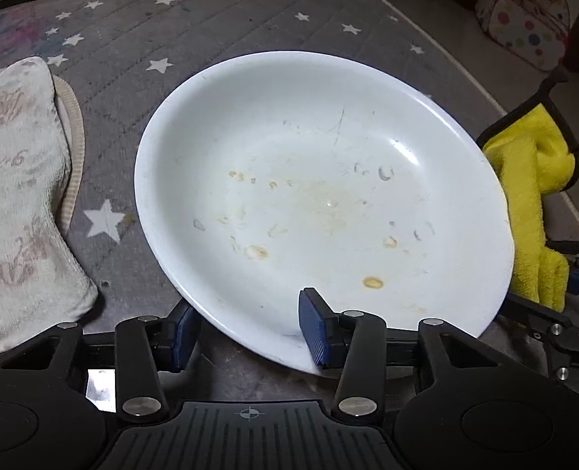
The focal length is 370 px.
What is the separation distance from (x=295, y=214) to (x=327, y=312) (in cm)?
10.1

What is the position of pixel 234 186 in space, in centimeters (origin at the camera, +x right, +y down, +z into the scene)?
(-3.3, -2.9, 21.8)

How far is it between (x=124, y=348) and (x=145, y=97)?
0.231 m

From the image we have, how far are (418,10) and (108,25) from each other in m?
2.772

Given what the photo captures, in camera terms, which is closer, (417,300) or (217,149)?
(417,300)

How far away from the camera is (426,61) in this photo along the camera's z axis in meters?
0.382

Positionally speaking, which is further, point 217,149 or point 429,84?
point 429,84

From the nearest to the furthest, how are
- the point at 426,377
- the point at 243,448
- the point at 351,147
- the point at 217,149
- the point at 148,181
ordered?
1. the point at 243,448
2. the point at 426,377
3. the point at 148,181
4. the point at 217,149
5. the point at 351,147

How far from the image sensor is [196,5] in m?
0.357

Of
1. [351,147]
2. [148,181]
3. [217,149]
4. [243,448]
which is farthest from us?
[351,147]

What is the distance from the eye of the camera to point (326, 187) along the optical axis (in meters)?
0.234

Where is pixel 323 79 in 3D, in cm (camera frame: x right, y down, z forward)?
(2.7, -11.4, 25.5)

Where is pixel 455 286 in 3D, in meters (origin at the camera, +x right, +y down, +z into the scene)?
(0.096, 0.030, 0.194)

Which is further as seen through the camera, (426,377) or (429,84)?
(429,84)

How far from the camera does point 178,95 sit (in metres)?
0.202

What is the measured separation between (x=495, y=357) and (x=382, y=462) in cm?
4.3

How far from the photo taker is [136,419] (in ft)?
0.192

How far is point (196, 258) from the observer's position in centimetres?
16.4

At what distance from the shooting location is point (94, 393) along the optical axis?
0.141 m

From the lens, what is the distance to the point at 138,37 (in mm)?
302

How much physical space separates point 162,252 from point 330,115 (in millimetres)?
172

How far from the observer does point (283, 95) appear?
0.249 metres

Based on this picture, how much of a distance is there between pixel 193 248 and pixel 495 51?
119.10 inches
